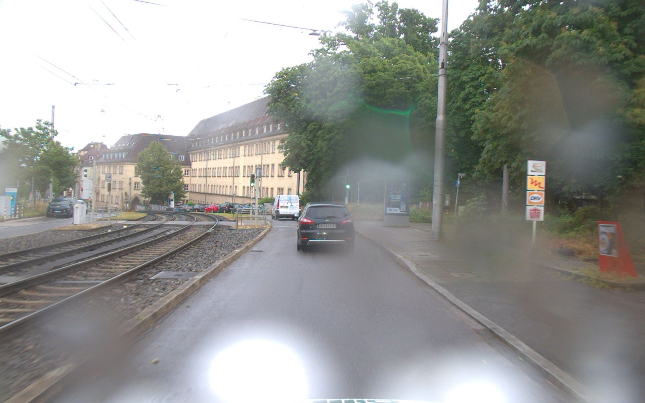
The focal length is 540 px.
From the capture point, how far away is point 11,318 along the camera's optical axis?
720 centimetres

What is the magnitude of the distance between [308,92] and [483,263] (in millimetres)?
45407

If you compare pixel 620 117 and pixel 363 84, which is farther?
pixel 363 84

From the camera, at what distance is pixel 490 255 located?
14333mm

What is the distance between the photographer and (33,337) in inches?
236

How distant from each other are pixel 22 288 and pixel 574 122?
12.8 m

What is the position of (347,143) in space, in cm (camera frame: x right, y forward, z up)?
(176, 4925, 472)

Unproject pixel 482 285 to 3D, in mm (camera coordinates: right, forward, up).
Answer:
(2732, 9551, -1461)

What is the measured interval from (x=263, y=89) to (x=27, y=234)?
38.7 meters

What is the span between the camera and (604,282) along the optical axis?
31.0 ft

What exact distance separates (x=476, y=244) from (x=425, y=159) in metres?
29.3

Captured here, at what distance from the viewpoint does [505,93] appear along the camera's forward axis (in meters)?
16.0

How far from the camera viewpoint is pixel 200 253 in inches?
574

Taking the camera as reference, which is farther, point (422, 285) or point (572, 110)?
point (572, 110)

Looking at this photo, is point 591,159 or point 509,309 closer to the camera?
point 509,309

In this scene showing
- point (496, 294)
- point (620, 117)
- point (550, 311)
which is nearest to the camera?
point (550, 311)

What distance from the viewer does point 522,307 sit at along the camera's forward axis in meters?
7.55

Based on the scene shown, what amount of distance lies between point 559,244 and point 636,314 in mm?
6566

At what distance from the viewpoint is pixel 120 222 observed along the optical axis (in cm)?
3281

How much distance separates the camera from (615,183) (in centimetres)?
1433

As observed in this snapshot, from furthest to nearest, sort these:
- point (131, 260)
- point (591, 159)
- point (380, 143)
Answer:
point (380, 143) > point (591, 159) > point (131, 260)

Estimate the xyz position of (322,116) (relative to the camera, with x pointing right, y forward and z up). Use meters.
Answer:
(-0.55, 53.72, 7.72)

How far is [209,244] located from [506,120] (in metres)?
9.96
